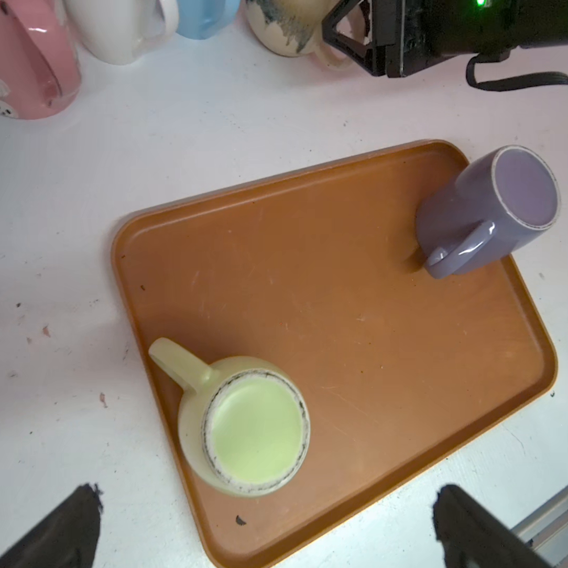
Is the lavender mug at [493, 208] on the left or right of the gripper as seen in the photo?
right
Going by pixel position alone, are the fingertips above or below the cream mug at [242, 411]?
below
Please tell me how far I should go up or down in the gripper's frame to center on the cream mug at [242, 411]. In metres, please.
down: 0.037
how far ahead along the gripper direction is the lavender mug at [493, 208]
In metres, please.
0.225
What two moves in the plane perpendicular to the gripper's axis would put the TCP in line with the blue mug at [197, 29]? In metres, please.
left: 0.066, up: 0.159
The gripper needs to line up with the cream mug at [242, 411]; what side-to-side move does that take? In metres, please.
left: 0.013
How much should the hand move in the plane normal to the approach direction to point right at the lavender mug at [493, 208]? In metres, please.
right: 0.183, up: 0.028
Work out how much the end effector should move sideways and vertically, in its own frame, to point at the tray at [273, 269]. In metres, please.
right: 0.006, down: 0.024
